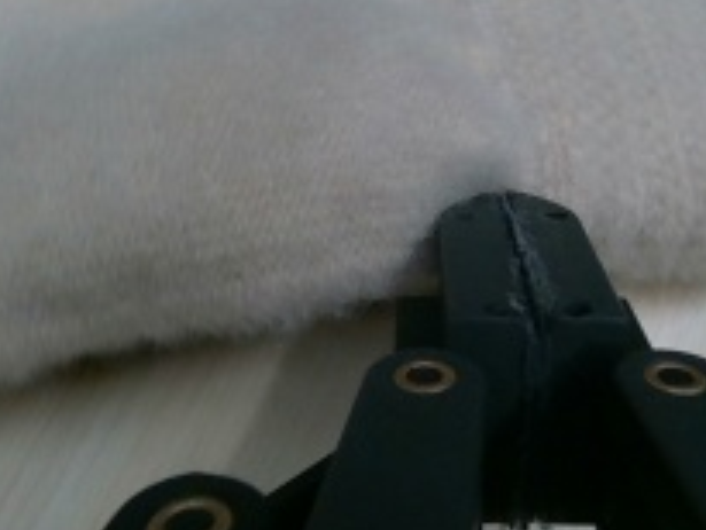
Prompt: depth of the point at column 111, row 129
(Unit: cm)
Response: 11.5 centimeters.

Prompt: depth of the point at column 118, row 177
(Unit: cm)
Response: 11.2 centimeters.

Prompt: depth of the point at column 342, row 246
(Unit: cm)
Response: 9.4 centimeters.

Prompt: depth of the point at column 156, row 380
(Unit: cm)
Response: 11.2 centimeters.

